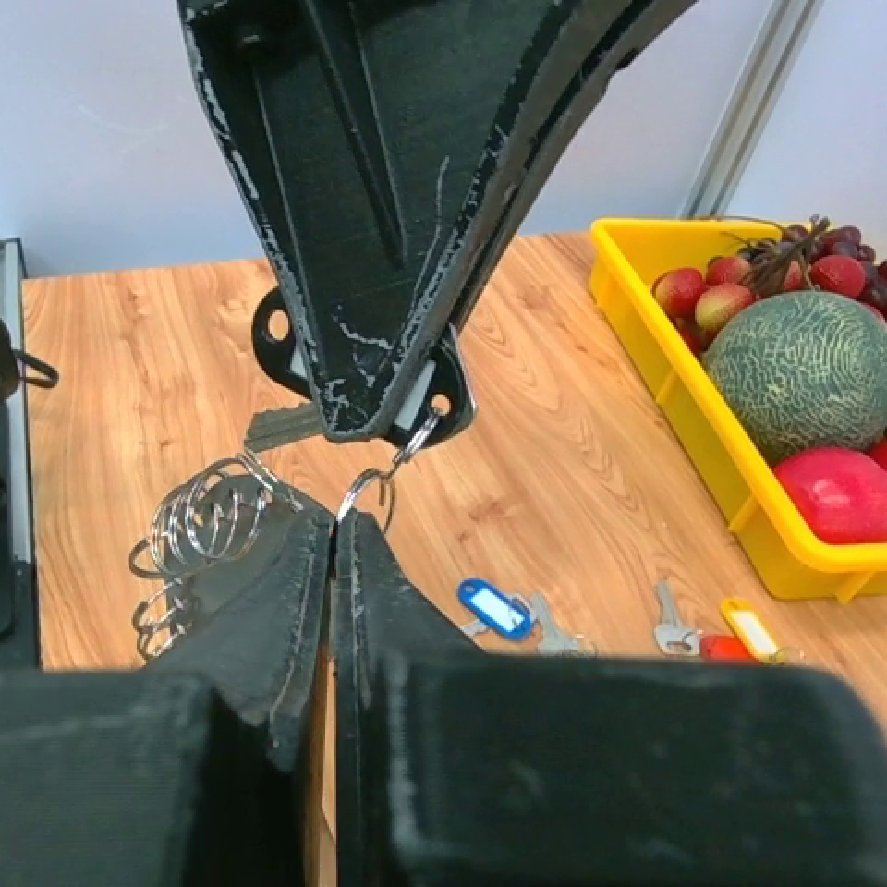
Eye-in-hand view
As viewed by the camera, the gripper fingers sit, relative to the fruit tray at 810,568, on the left.
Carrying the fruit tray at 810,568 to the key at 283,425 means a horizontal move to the left in the frame.
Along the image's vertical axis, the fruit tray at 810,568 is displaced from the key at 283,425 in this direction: down.
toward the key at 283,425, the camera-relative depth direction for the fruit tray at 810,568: closer
